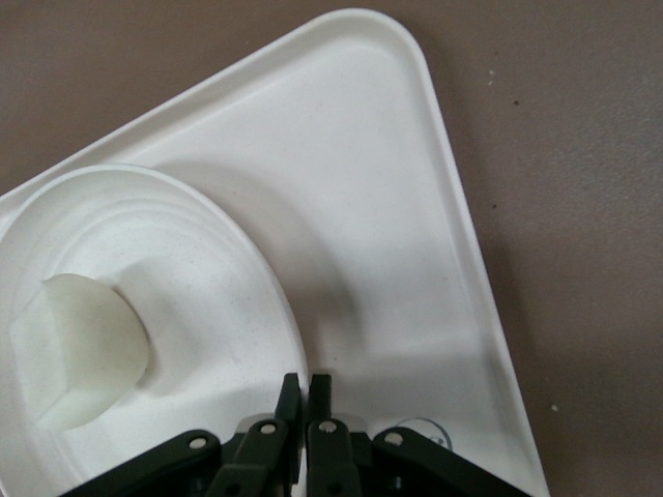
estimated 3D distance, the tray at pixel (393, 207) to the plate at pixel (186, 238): 9.3 cm
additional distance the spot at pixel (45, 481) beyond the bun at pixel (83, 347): 3.9 cm
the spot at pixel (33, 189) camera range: 22.5 cm
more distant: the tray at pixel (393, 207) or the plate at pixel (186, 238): the plate
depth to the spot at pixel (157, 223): 18.2 cm
